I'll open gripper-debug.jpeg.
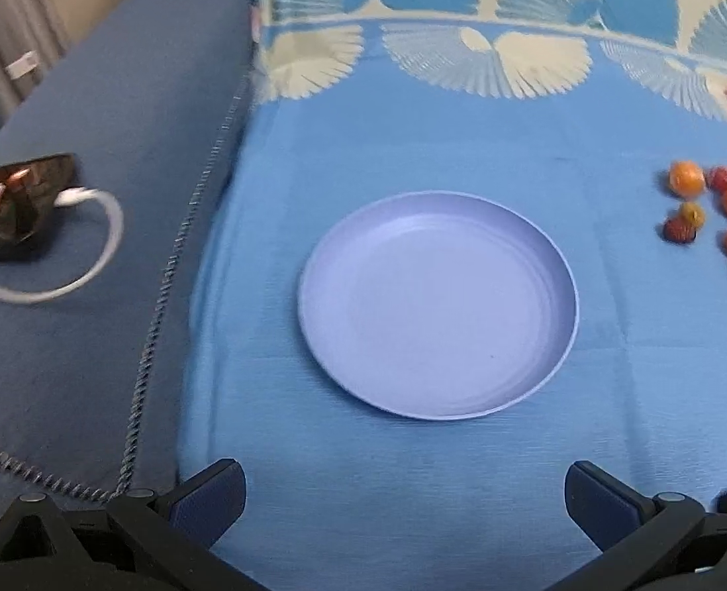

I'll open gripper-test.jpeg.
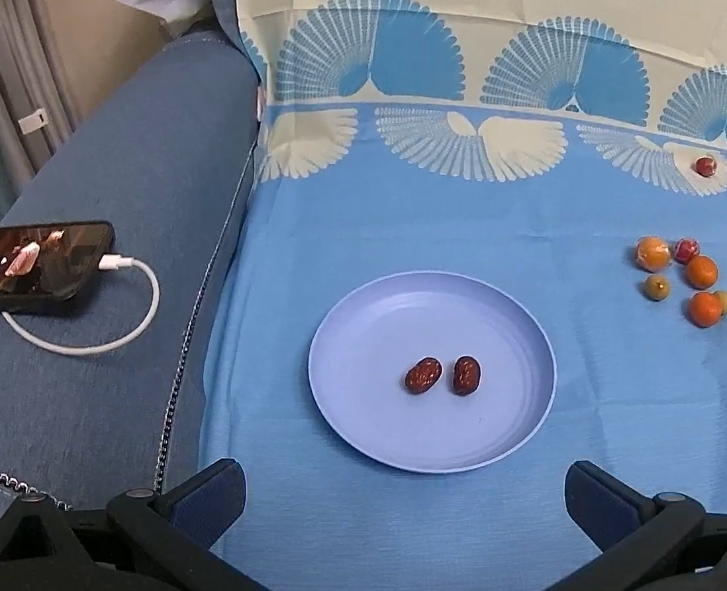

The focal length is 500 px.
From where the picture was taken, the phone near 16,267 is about 27.2 centimeters away.
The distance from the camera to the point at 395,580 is 29.0 centimeters.
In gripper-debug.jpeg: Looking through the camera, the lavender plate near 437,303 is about 36.1 centimeters away.
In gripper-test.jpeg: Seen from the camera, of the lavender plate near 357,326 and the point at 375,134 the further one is the point at 375,134.
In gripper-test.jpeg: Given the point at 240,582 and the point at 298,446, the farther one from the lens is the point at 298,446.
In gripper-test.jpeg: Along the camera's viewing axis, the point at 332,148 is 66.3 centimeters out.
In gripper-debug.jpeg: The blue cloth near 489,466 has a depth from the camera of 29.1 centimeters.
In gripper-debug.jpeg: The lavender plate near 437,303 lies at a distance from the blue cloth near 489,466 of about 12.7 centimeters.
